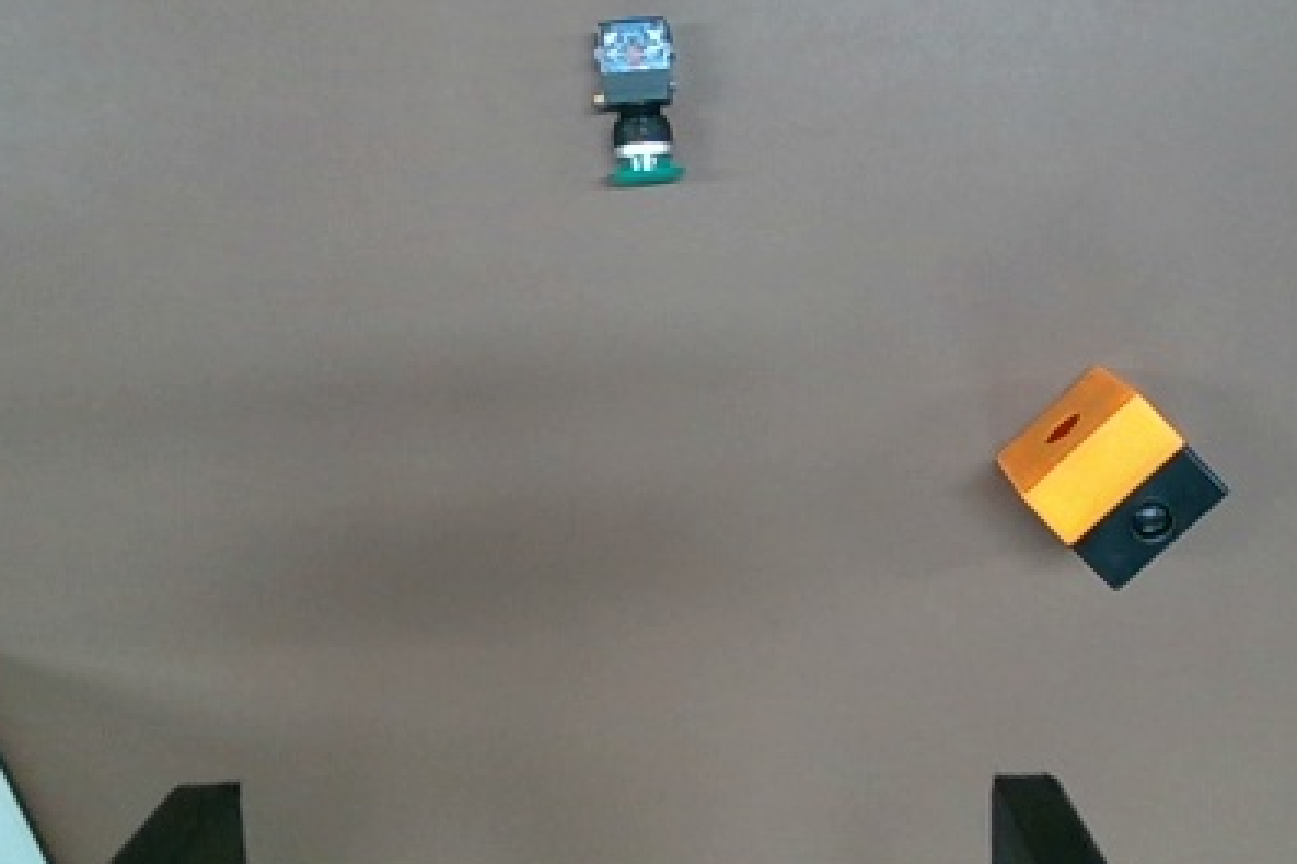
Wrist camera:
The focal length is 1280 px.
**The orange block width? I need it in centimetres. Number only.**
7.1

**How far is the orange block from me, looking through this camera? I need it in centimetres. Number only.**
58.6

